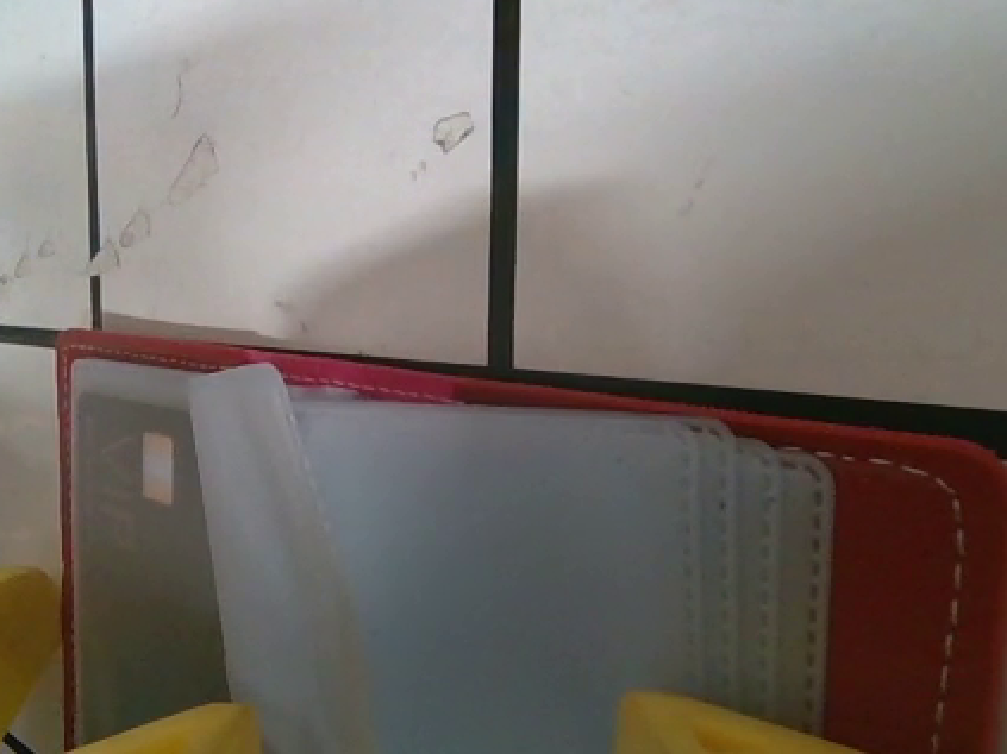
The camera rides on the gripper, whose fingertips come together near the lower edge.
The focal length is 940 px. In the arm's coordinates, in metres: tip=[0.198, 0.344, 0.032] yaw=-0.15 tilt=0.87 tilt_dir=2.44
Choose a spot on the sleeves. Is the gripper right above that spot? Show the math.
Sleeves: pixel (605, 562)
Spot straight below the gripper: (541, 704)
Gap right in the image ≈ 0.009 m
Gap up in the image ≈ 0.016 m
Image right, in the arm's axes = (cos(yaw), sin(yaw)) = (cos(-0.15), sin(-0.15)) = (0.989, -0.149)
Image up, in the arm's axes = (-sin(yaw), cos(yaw)) = (0.149, 0.989)
Move = gap right · image right + gap up · image up = 0.009 · (0.989, -0.149) + 0.016 · (0.149, 0.989) = (0.011, 0.014) m
New position = tip + move = (0.198, 0.344) + (0.011, 0.014) = (0.209, 0.358) m
Length of the move = √(0.011² + 0.014²) = 0.018 m
Lined up (within 0.02 m)? 0.018 < 0.02, so yes
